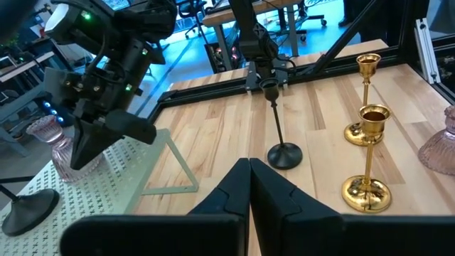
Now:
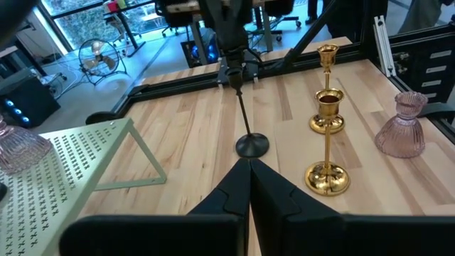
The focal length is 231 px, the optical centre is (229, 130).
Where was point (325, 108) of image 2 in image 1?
[370, 126]
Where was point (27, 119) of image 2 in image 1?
[61, 119]
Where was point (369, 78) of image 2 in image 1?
[408, 84]
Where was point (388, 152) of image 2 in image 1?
[435, 168]
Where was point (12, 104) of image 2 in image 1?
[49, 105]
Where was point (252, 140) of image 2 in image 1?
[284, 150]
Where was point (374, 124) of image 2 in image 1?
[416, 136]
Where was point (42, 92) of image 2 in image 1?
hidden
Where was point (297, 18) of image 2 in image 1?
[322, 16]
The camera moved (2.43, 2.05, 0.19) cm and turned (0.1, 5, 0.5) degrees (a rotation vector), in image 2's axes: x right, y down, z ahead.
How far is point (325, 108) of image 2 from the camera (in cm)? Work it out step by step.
In image 1: (370, 126)
Lens distortion: small
Without the rotation = (370, 126) rotated by (-0.1, -5, -0.5) degrees = (344, 125)
Parallax in x = 344 - 325 = 19 px
Pixels from centre = 344 - 229 = 115 px
Depth = (focal length * move right - pixels from centre * move ahead) / parallax = (231 * 2.43 - 115 * 0.19) / 19 = (561.33 - 21.85) / 19 = 539.48 / 19 = 28.4 cm
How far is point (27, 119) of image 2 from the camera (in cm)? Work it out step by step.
In image 1: (61, 119)
Lens distortion: small
Without the rotation = (61, 119) rotated by (-0.1, -5, -0.5) degrees = (28, 120)
Parallax in x = 28 - 27 = 1 px, too small to triangulate
Depth ~ 323.7 cm
